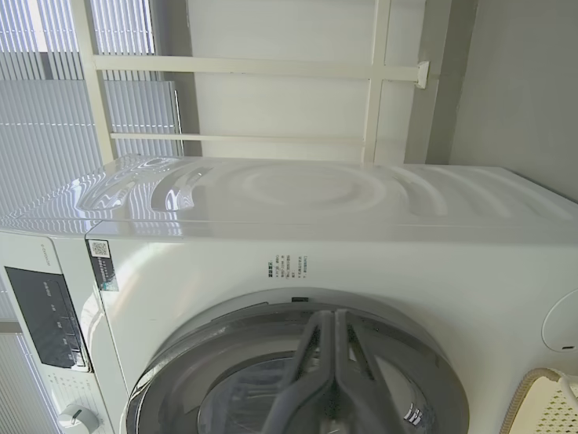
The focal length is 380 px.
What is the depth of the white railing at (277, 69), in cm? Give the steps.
Real size ≈ 86.5 cm
Edges: (82, 71), (427, 68)
Size in pixels = √((427 − 82)² + (71 − 68)²) = 345 px
Depth = focal length × real size / size in pixels = 380 × 86.5 / 345 = 95.3 cm
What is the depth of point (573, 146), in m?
0.620
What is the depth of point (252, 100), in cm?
104.0
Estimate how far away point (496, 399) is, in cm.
54.5
